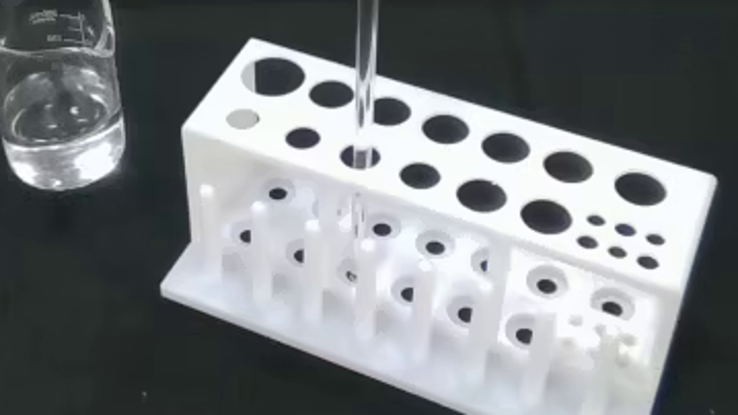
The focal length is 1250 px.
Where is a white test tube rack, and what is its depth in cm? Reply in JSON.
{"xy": [512, 282], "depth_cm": 57.1}
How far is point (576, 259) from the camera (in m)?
0.512
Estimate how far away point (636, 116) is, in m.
0.704
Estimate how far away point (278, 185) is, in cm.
65.6
